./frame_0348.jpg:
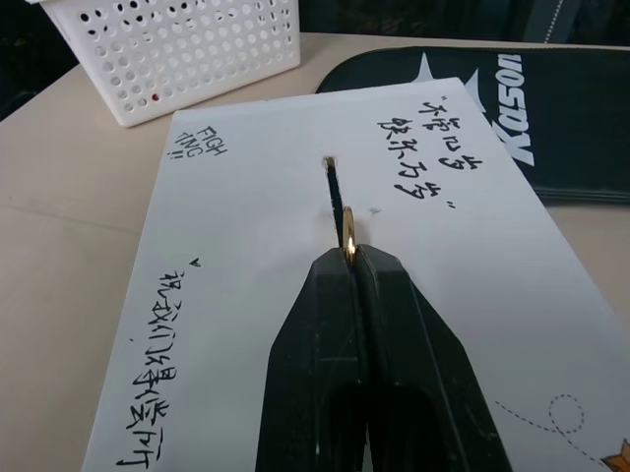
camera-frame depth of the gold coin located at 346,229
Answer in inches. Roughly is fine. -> about 4 inches
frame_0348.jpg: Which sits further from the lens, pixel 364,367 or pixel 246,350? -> pixel 246,350
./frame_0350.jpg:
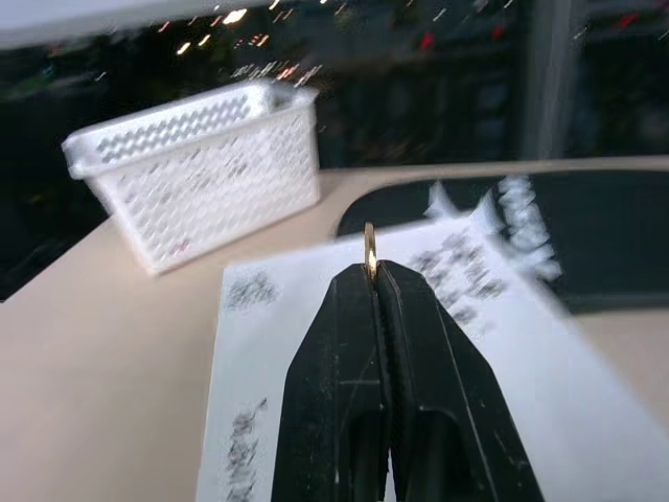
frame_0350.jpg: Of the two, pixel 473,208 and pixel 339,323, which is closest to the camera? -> pixel 339,323
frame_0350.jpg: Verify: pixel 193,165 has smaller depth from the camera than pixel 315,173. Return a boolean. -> true
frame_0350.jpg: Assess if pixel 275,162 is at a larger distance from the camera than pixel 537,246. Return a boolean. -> true
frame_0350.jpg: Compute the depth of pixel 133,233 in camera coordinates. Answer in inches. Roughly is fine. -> about 16 inches
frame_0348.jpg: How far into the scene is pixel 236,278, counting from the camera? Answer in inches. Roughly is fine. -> about 4 inches
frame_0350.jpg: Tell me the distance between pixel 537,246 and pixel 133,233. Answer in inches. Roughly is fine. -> about 15 inches
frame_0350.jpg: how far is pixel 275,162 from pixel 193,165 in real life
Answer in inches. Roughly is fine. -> about 3 inches
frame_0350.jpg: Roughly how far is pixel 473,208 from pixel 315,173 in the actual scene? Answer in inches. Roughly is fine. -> about 7 inches
